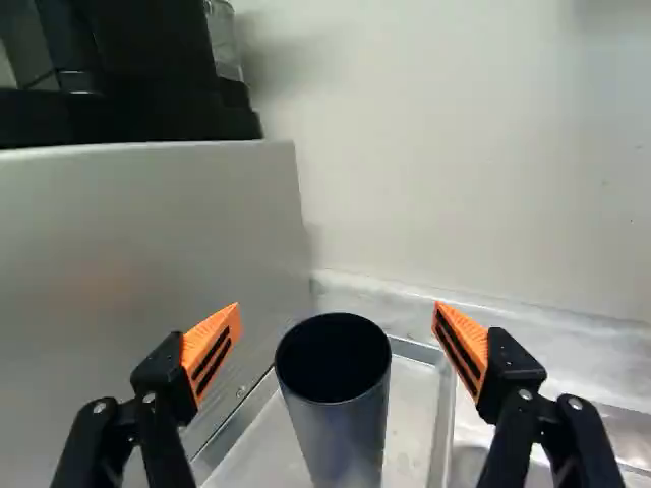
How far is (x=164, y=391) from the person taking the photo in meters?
0.10

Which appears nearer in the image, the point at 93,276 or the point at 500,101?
the point at 93,276

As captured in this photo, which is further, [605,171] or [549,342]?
[549,342]

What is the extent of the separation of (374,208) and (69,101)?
335 millimetres

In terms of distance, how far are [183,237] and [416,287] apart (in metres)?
0.33

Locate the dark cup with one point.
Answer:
[344,427]

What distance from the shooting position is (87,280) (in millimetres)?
153

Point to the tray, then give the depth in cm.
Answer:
[412,406], 31.2 cm

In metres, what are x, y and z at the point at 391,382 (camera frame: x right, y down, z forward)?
(0.081, 0.184, 0.345)

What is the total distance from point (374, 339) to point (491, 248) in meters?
0.24

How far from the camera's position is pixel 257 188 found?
0.28 m

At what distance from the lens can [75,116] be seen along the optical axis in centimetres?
15.7

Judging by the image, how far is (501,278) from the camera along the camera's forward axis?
0.34m

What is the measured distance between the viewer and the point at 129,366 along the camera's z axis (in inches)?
7.16

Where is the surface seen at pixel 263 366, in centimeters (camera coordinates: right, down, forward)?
(-9.5, 15.3, 32.8)

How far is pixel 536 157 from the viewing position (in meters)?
0.28

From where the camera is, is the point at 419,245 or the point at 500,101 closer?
the point at 500,101

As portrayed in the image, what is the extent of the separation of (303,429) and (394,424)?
176 millimetres

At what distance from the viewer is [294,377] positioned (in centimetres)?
20.8
